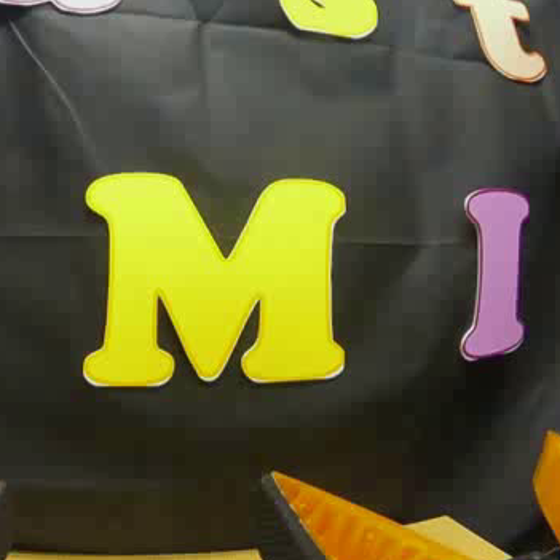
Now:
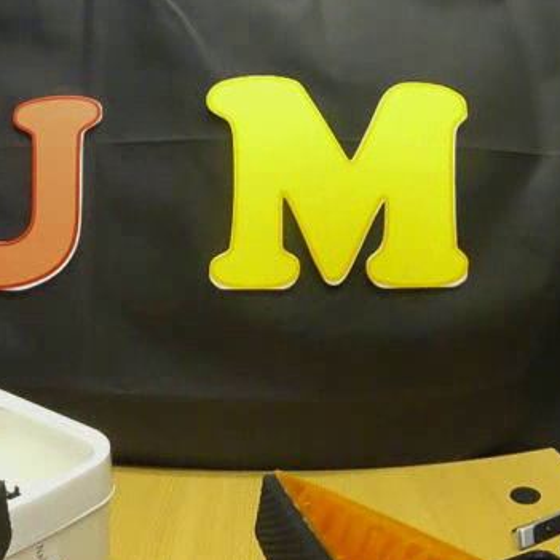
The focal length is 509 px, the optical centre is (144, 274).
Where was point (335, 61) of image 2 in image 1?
[217, 156]
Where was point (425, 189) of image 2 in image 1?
[300, 285]
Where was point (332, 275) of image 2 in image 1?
[207, 371]
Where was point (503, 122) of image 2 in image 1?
[382, 214]
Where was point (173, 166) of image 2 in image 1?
[49, 262]
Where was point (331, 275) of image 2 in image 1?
[205, 371]
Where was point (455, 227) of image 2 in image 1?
[331, 321]
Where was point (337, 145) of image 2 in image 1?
[213, 244]
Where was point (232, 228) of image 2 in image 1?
[106, 327]
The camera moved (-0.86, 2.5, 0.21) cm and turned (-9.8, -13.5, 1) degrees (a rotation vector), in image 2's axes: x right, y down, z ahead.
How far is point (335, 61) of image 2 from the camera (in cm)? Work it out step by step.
In image 1: (217, 156)
Lens distortion: too large to triangulate
Depth ≈ 56.0 cm
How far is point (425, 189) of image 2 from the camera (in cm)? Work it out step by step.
In image 1: (300, 285)
Lens distortion: too large to triangulate
Depth ≈ 54.5 cm
